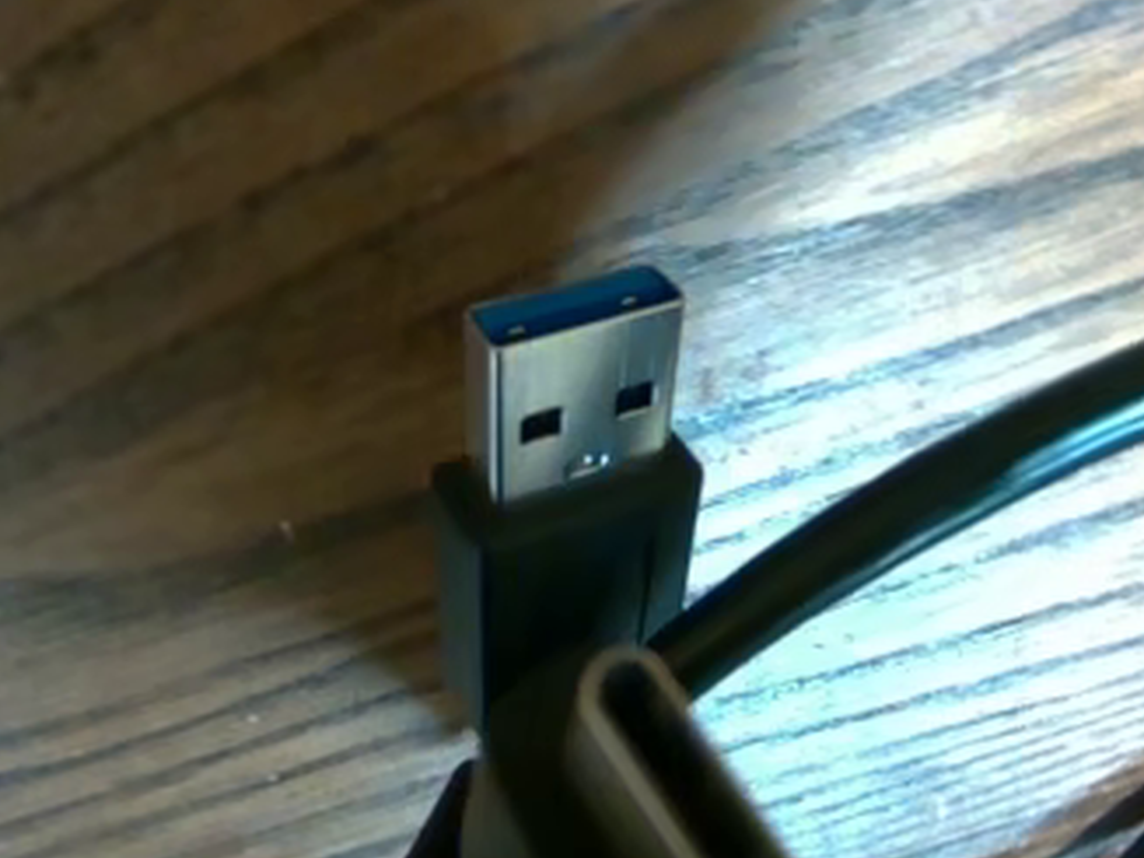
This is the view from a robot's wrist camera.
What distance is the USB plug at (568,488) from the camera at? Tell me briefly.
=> Close to 82mm.
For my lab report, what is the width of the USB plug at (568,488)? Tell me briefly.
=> 19mm wide.
